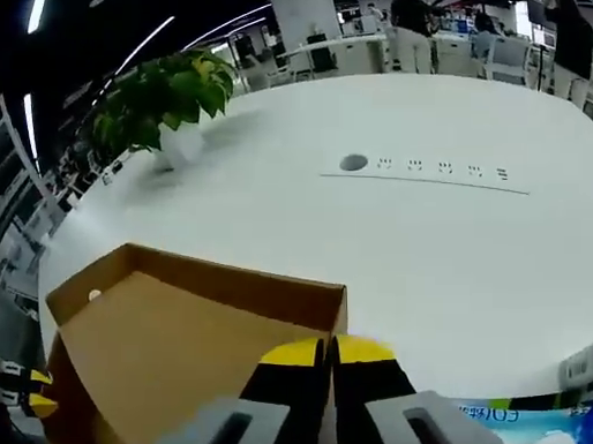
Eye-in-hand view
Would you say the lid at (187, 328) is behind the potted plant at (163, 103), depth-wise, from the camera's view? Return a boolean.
false
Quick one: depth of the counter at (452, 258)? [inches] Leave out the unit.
8.3
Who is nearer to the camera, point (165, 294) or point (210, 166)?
point (165, 294)
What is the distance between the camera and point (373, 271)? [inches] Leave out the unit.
9.2
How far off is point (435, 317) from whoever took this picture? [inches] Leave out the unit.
7.0
